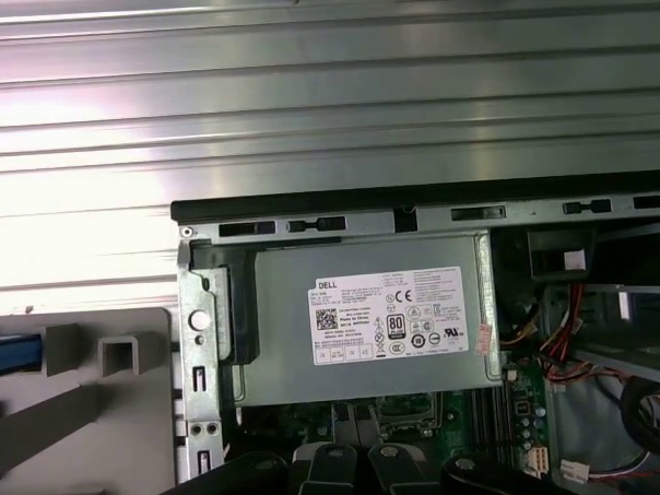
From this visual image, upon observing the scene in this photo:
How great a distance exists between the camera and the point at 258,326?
0.211m

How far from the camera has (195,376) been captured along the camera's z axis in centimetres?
19.5

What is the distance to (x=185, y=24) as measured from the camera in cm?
38.7

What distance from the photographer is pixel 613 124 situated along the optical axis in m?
0.391

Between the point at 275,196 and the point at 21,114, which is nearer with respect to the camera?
the point at 275,196

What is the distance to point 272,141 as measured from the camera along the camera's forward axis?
381mm

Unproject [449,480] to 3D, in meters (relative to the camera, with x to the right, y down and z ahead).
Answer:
(0.029, 0.056, 0.102)

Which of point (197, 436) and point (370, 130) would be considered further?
point (370, 130)

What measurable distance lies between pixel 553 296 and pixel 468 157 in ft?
0.451

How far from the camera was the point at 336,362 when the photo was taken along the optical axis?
21.2 centimetres

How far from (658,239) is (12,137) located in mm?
494

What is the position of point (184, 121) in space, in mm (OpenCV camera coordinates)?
(-128, -110, 380)

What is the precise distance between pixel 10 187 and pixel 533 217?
41.3 centimetres

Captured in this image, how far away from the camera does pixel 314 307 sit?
0.213 meters

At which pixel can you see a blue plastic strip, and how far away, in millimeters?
[1,356], 281 millimeters

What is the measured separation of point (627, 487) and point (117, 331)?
1.475ft

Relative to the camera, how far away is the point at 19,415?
0.265 metres

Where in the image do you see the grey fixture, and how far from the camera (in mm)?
[109,428], 351 mm
